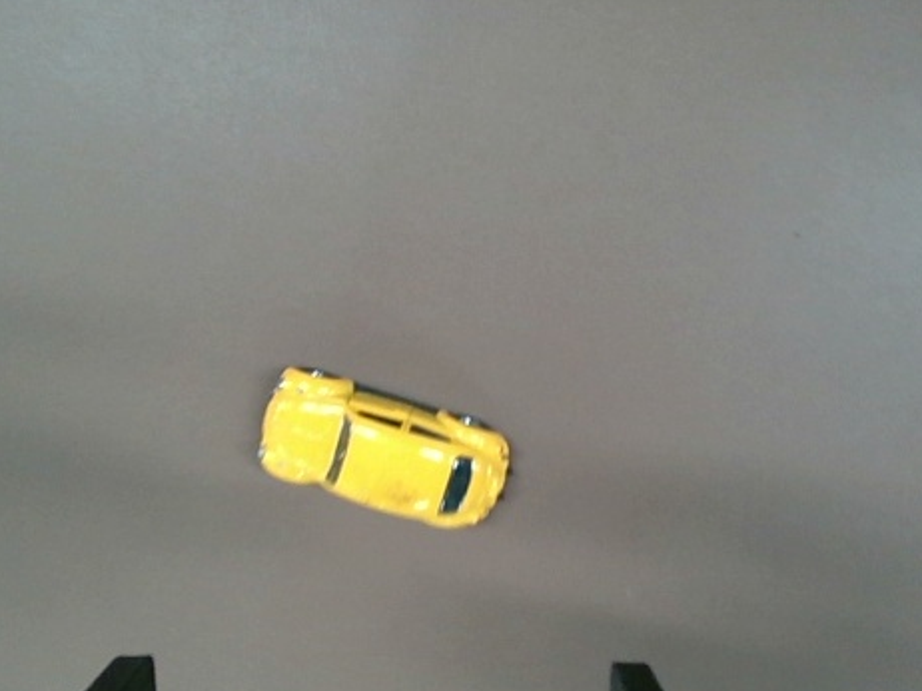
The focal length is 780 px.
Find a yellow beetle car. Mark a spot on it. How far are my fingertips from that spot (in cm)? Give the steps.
Where the fingertips would meet: at (389, 677), depth ~ 16.4 cm
Yellow beetle car: at (392, 454), depth ~ 31.8 cm
Ahead = object depth - fingertip depth = 31.8 - 16.4 = 15.4 cm
Right of the fingertips ~ -0.9 cm
Down from the fingertips ~ -3.6 cm
Distance = sqrt(ahead**2 + right**2 + down**2) = sqrt(15.4**2 + (-0.9)**2 + (-3.6)**2) = 15.8 cm
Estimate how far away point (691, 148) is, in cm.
31.7
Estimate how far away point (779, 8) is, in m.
0.305
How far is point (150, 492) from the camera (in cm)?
35.9
